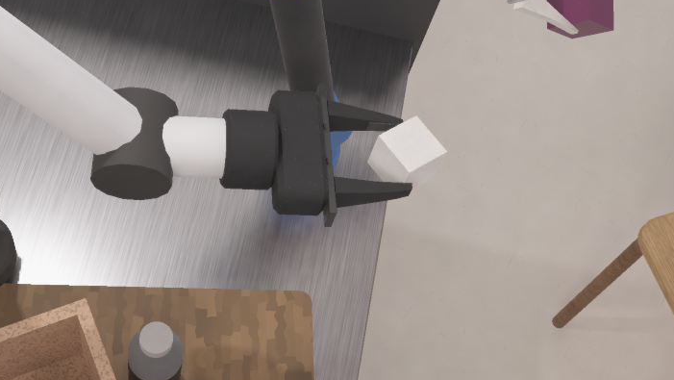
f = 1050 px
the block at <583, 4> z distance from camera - 113 centimeters
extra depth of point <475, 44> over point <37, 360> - 148 centimeters
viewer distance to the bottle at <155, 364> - 96 centimeters
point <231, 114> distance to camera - 84 centimeters
